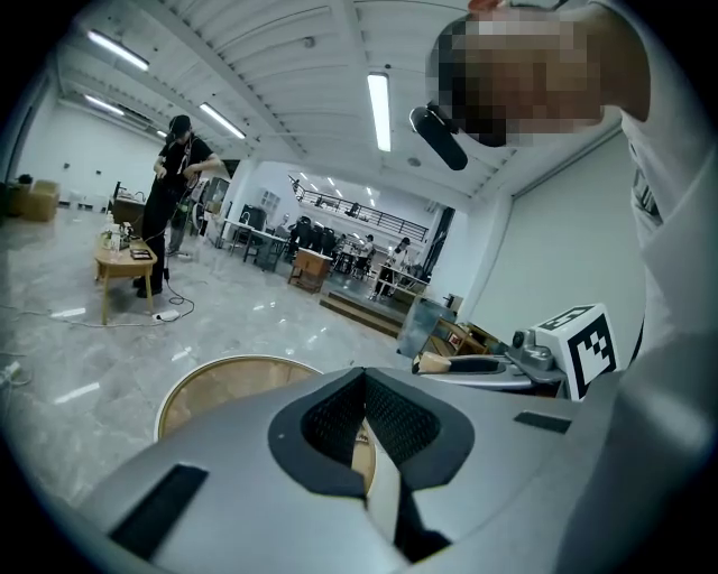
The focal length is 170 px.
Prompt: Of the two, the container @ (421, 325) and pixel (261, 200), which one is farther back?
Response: Pixel (261, 200).

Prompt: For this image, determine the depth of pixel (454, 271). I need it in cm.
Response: About 259 centimeters.

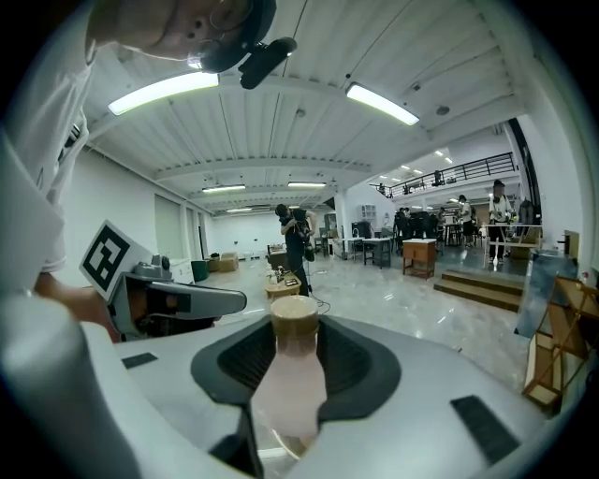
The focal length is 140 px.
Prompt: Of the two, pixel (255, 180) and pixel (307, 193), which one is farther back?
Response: Pixel (307, 193).

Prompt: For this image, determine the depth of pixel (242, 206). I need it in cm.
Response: About 488 centimeters.

